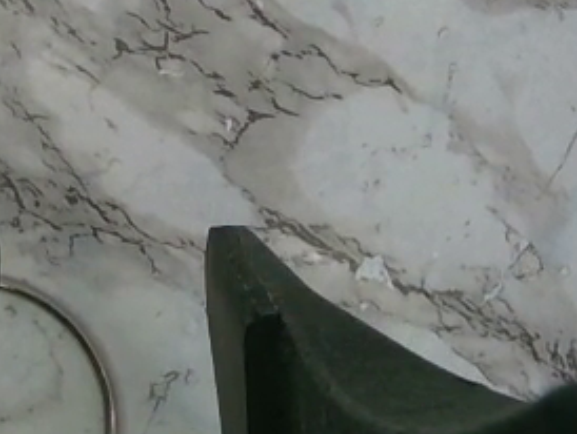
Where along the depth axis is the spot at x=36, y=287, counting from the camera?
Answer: The depth is 22.1 cm.
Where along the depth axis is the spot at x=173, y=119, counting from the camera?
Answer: The depth is 22.7 cm.
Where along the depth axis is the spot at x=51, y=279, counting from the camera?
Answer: The depth is 22.2 cm.
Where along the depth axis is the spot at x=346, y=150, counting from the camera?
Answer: The depth is 23.6 cm.
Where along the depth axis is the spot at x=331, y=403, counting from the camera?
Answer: The depth is 7.4 cm.
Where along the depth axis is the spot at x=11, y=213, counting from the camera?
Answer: The depth is 22.0 cm.
